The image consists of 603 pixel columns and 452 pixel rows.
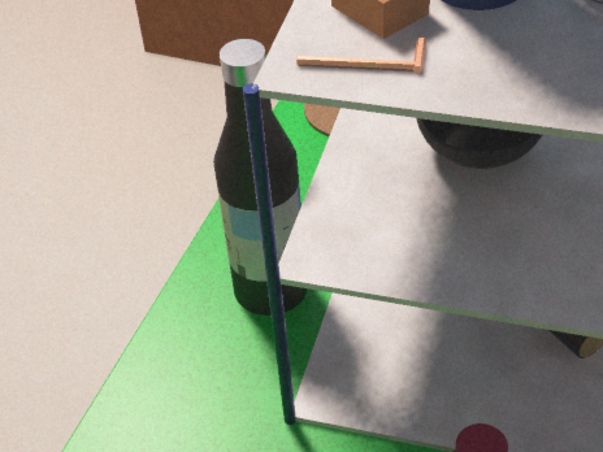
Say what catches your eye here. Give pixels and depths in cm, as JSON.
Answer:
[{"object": "hex key", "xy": [369, 64], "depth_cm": 59.4}]

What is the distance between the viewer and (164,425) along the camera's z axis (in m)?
0.809

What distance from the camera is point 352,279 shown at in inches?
27.21

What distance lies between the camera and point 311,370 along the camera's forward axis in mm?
829

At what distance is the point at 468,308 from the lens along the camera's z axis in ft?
2.195

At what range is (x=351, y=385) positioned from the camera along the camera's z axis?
0.818 meters

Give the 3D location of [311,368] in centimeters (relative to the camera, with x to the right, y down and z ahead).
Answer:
(0.7, 10.6, 83.1)

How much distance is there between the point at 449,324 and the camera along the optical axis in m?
0.853

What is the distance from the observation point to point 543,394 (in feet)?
2.629

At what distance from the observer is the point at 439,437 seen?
781 millimetres

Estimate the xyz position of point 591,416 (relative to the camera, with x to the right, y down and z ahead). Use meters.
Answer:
(0.205, 0.134, 0.786)
